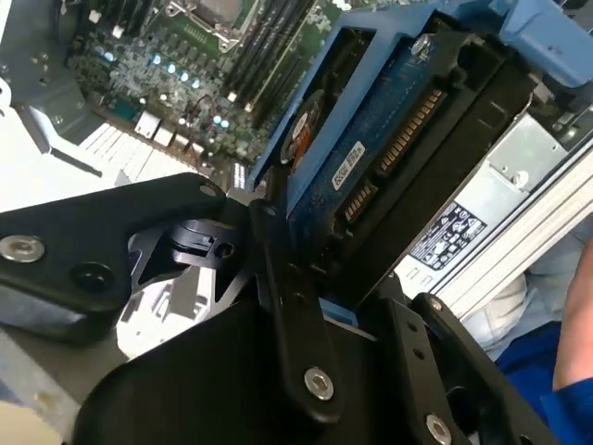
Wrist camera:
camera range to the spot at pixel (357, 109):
12.3 centimetres.
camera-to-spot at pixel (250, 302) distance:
8.9 centimetres.
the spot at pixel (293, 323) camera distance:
7.7 centimetres.
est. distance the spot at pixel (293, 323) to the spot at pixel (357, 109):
7.7 centimetres.
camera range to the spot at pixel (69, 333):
6.3 centimetres.
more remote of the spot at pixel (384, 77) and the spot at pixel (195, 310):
The spot at pixel (195, 310).
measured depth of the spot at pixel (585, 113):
31.4 centimetres.
